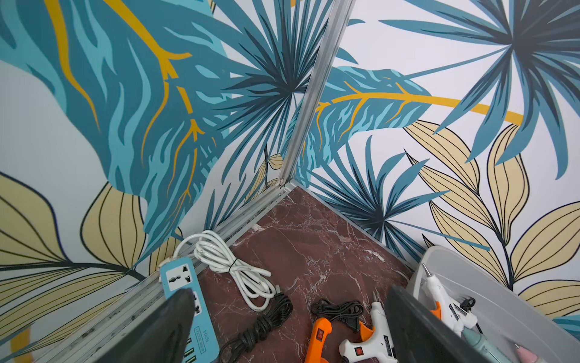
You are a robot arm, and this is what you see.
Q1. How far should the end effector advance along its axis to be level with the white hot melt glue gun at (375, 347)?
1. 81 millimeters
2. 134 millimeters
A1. 2

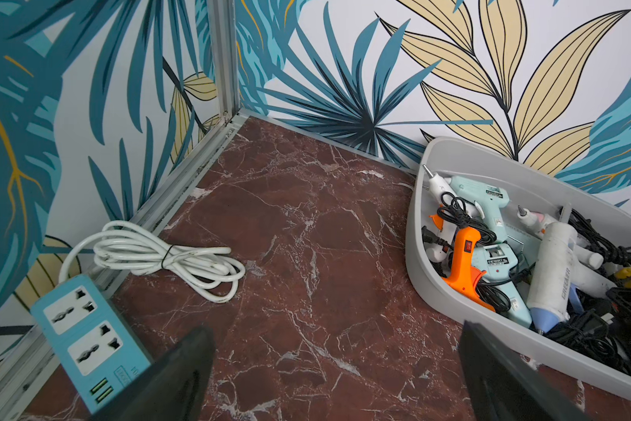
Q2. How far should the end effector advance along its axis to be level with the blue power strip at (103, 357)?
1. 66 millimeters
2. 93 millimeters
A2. 2

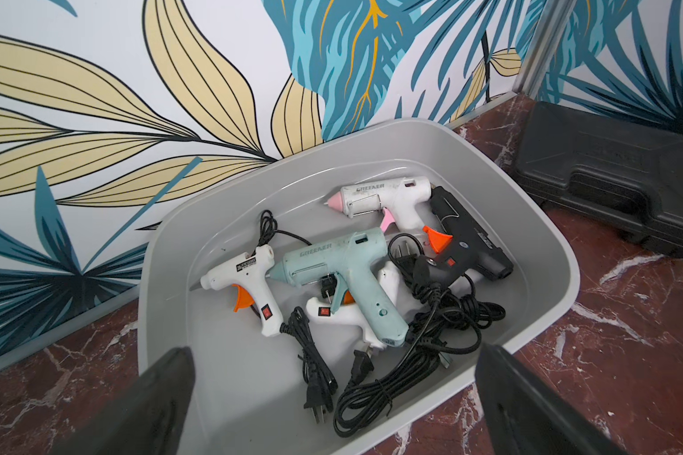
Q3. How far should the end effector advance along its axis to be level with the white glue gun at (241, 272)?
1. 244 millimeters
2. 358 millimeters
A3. 1

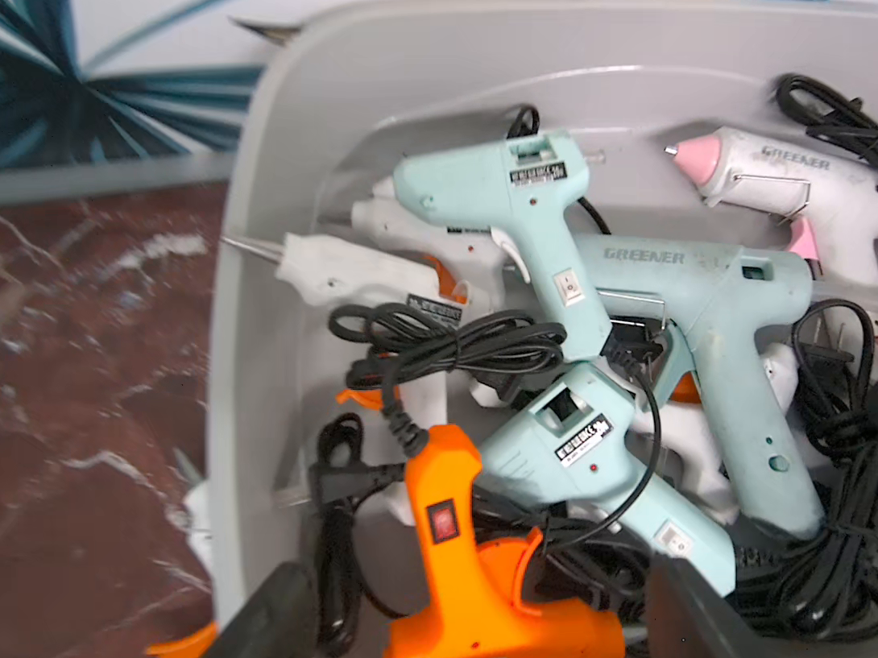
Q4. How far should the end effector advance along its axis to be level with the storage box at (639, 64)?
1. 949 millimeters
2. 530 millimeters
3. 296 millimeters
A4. 3

